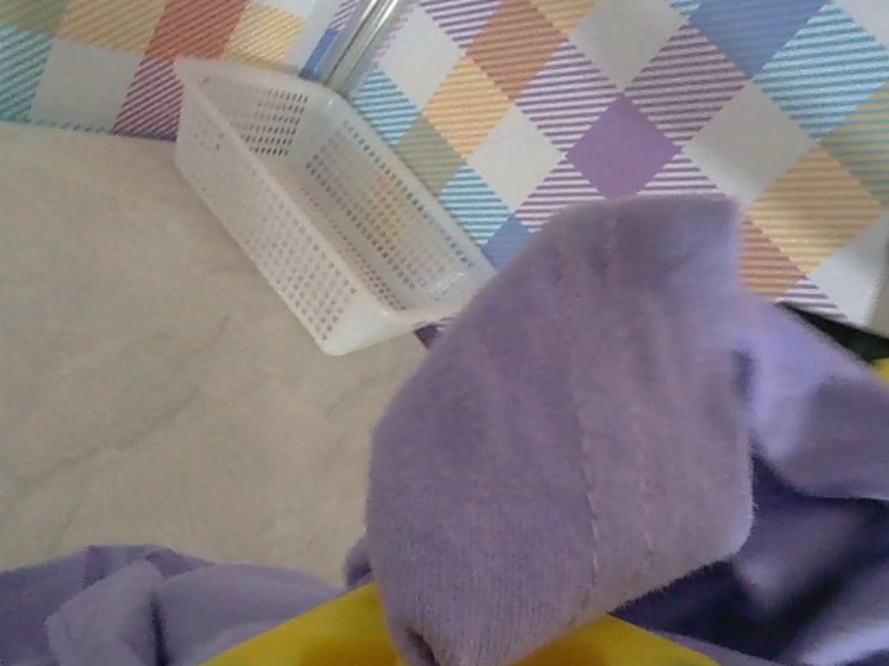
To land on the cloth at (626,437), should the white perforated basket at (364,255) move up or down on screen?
Down.
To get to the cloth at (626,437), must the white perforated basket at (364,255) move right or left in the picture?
Right.
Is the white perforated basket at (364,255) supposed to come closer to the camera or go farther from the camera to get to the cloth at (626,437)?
Closer.
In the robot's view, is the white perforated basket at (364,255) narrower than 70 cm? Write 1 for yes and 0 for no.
1
